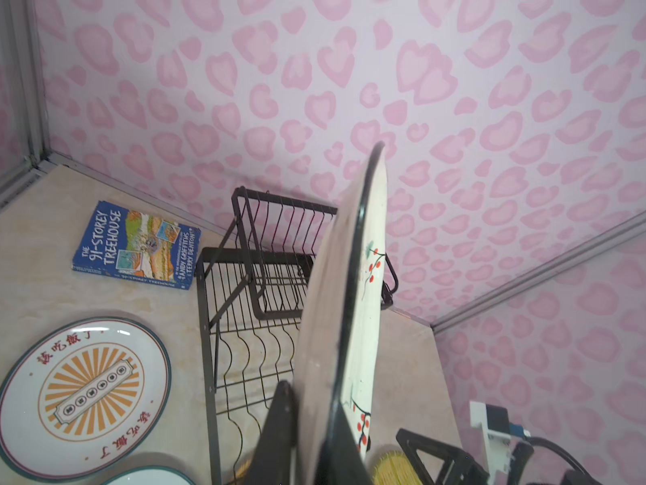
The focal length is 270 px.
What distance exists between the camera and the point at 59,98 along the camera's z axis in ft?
1.579

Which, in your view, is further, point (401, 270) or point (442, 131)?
point (401, 270)

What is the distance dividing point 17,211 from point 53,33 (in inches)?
11.42

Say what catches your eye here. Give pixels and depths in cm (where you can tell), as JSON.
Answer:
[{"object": "blue book", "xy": [137, 245], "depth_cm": 50.4}, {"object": "rack", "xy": [204, 302], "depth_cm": 51.7}, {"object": "cream plate", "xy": [363, 294]}]

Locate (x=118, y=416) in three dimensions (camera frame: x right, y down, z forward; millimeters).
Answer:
(-304, 241, 380)

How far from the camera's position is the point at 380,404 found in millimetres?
663

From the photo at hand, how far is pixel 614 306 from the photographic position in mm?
659

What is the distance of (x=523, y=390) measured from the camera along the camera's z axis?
737 millimetres

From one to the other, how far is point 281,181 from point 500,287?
0.715 metres

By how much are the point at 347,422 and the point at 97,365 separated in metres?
0.499

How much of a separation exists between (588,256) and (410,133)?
1.838 feet

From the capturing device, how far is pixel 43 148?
53.2cm

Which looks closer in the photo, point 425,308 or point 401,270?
point 401,270

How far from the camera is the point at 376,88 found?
1.604 ft

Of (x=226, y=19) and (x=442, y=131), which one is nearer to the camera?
(x=226, y=19)

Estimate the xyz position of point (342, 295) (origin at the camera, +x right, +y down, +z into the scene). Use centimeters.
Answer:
(0.5, 1.3, 7.3)

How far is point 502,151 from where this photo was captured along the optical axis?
570 mm

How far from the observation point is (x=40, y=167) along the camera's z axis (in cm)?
51.9
